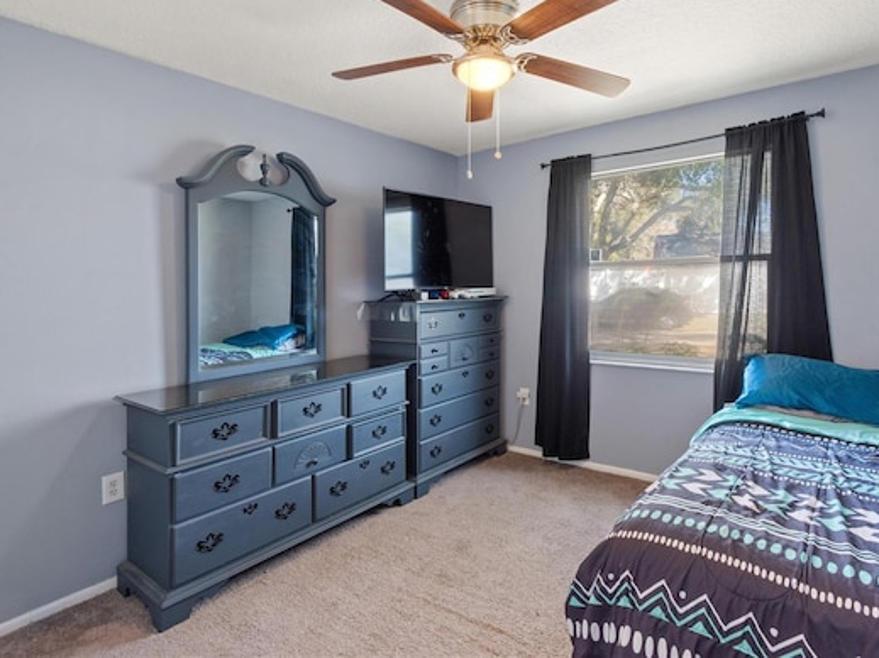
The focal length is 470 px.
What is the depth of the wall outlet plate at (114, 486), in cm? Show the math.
Edges: (113, 472), (113, 503)
True size: about 14.0 cm
Size in pixels = 503 - 472 = 31 px
Depth = focal length * true size / size in pixels = 470 * 14.0 / 31 = 212.3 cm
